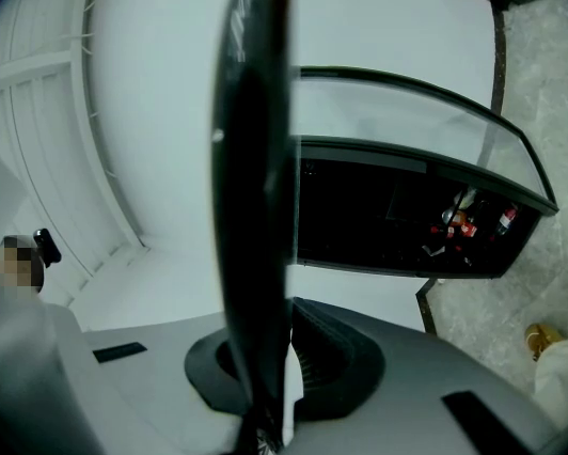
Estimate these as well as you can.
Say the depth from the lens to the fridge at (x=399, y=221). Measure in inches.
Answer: 25.0 inches
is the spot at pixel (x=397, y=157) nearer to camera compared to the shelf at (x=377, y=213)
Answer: Yep
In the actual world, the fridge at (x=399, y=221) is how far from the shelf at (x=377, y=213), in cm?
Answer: 12.0 centimetres
